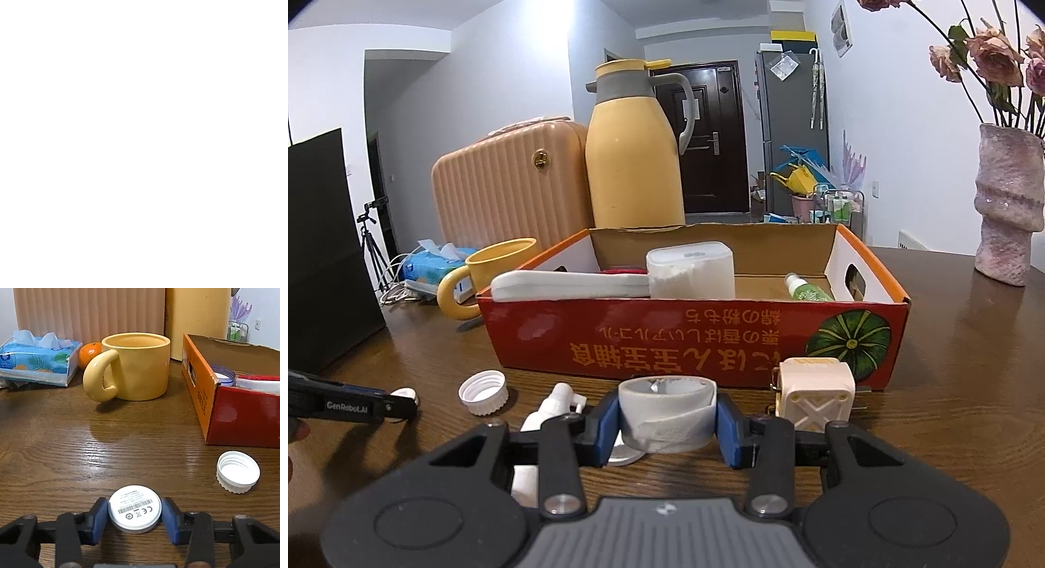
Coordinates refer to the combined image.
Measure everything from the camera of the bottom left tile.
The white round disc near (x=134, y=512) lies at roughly 15.3 cm from the camera.
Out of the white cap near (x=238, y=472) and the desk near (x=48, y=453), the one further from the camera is the desk.
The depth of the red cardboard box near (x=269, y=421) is 20.1 cm.
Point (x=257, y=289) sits 143.4 cm from the camera.
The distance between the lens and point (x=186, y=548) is 13.7 cm.
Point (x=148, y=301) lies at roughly 36.5 cm from the camera.
